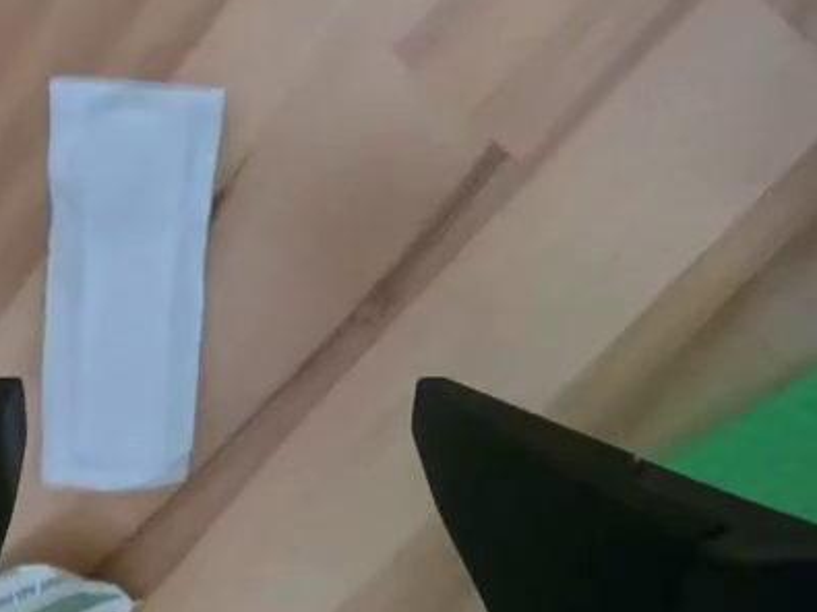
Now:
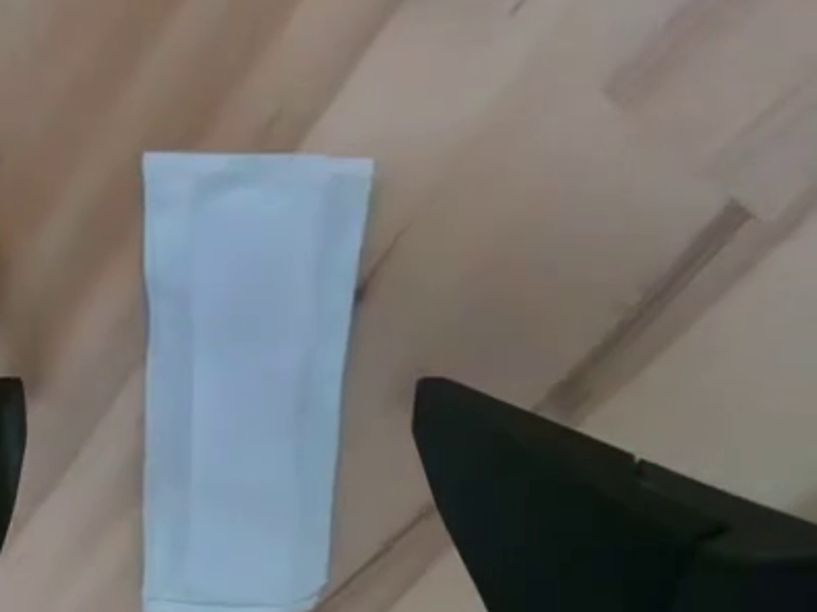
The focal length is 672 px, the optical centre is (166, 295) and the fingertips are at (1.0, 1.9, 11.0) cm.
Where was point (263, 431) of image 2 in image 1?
[142, 315]
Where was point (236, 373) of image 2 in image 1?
[121, 263]
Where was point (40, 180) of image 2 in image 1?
out of view
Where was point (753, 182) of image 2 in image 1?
[507, 129]
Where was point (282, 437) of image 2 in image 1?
[158, 321]
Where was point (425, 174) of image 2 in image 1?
[264, 110]
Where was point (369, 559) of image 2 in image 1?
[235, 430]
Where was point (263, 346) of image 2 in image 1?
[142, 240]
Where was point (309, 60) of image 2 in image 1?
[176, 14]
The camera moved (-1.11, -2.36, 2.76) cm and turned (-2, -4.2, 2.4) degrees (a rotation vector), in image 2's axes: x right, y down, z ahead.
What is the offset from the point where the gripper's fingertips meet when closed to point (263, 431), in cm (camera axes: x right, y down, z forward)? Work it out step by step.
Match in image 1: (142, 315)
Lens distortion: small
Corrected for the turn = (142, 315) rotated by (2, 4.2, -2.4) degrees = (192, 291)
Disparity in y = 291 - 431 = -140 px
Pixels from centre = 291 - 295 = -4 px
Depth = (focal length · move down - pixels from centre · move ahead) / disparity = (672 · (-2.36) - (-4) · 2.76) / (-140) = (-1585.92 - (-11.04)) / (-140) = -1574.88 / (-140) = 11.2 cm
Right of the camera = (x - centre x) · depth / focal length = (263 - 166) · 11.2 / 672 = 1.6 cm
Down from the camera = (y - centre y) · depth / focal length = (431 - 295) · 11.2 / 672 = 2.3 cm
From the fingertips = (right, down, depth) - fingertips = (1.6, 2.3, 11.2) - (1.0, 1.9, 11.0) = (0.6, 0.4, 0.2) cm
Between the fingers? yes
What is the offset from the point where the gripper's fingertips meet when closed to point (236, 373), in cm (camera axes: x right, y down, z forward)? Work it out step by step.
Match in image 1: (121, 263)
Lens distortion: small
Corrected for the turn = (121, 263) rotated by (2, 4.2, -2.4) degrees = (168, 240)
Disparity in y = 240 - 373 = -133 px
Pixels from centre = 240 - 295 = -55 px
Depth = (focal length · move down - pixels from centre · move ahead) / disparity = (672 · (-2.36) - (-55) · 2.76) / (-133) = (-1585.92 - (-151.8)) / (-133) = -1434.12 / (-133) = 10.8 cm
Right of the camera = (x - centre x) · depth / focal length = (236 - 166) · 10.8 / 672 = 1.1 cm
Down from the camera = (y - centre y) · depth / focal length = (373 - 295) · 10.8 / 672 = 1.3 cm
From the fingertips = (right, down, depth) - fingertips = (1.1, 1.3, 10.8) - (1.0, 1.9, 11.0) = (0.1, -0.6, -0.2) cm
Between the fingers? yes
